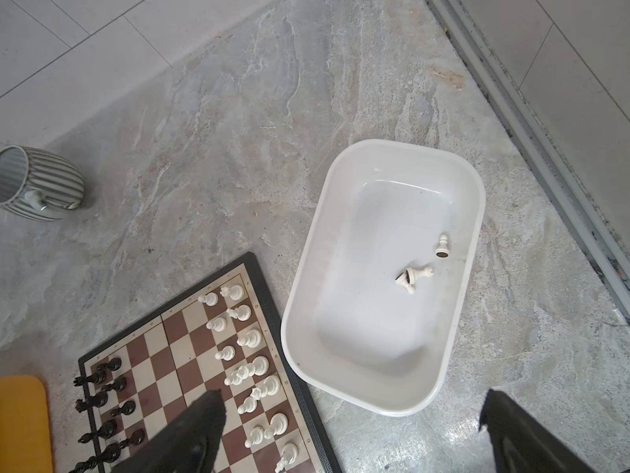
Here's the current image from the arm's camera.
### At what distance from the camera does the white pawn seen at (225, 355) appear? Round it.
0.32 m.

### Is the white tray seen at (366, 337) less than 0.15 m from the gripper's fingertips?
No.

### left or right to line up w/ the white pawn seen at (225, 355)?
Left.

